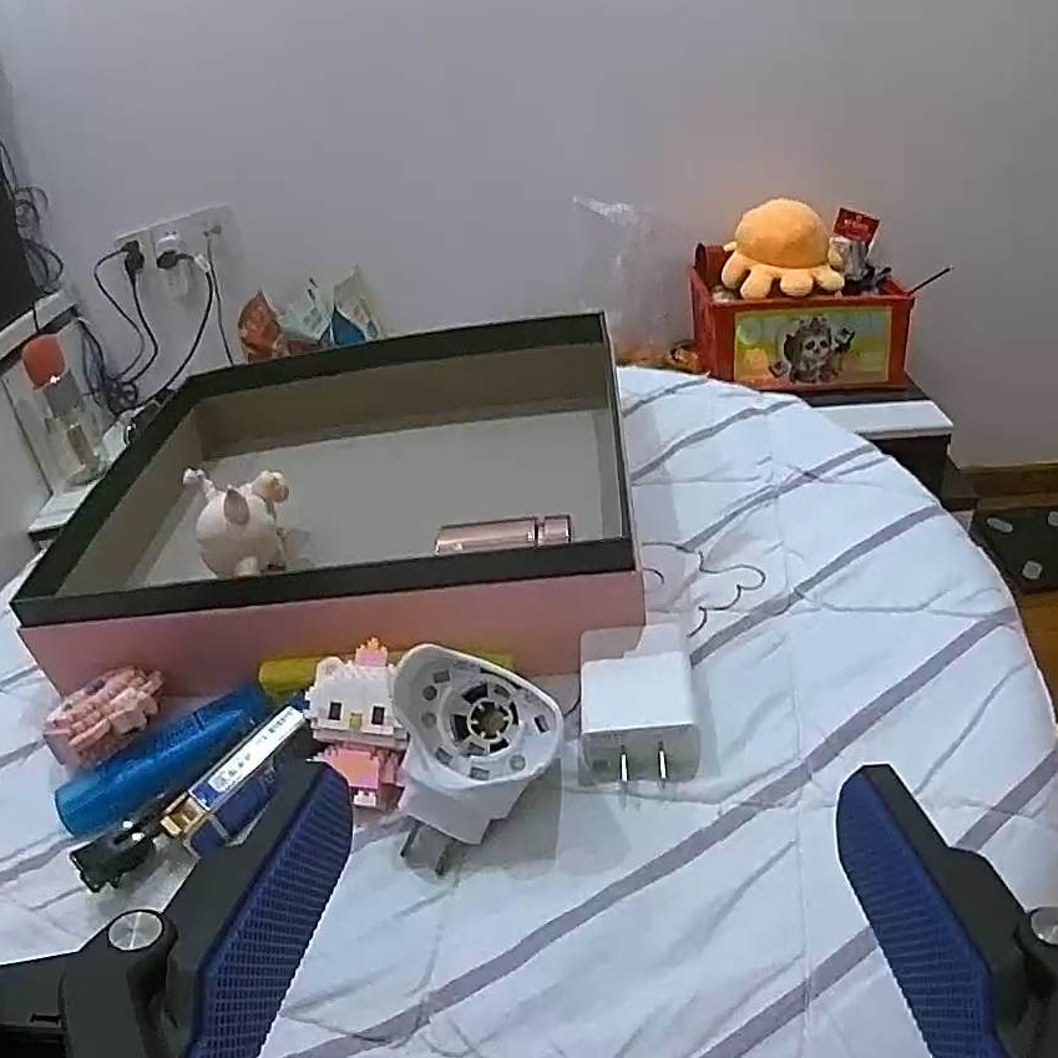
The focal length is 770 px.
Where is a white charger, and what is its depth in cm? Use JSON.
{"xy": [642, 725], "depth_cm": 24.8}
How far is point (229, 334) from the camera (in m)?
1.244
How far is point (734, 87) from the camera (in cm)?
104.3
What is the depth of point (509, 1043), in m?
0.182
